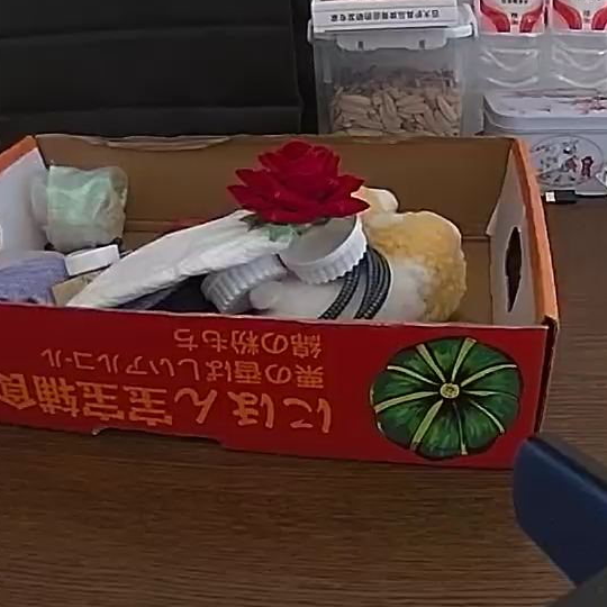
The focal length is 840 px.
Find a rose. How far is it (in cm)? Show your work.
Location: (297, 188)
Endpoints: (233, 197), (340, 173)
Span in the image = sqrt((340 - 233)^2 + (197 - 173)^2) = 110 px
Actual span ≈ 5.0 cm
Depth = focal length * actual span / span in the image = 840 * 5.0 / 110 = 38.2 cm
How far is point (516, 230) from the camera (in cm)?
43.1
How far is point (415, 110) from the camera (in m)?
0.599
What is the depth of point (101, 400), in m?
0.359
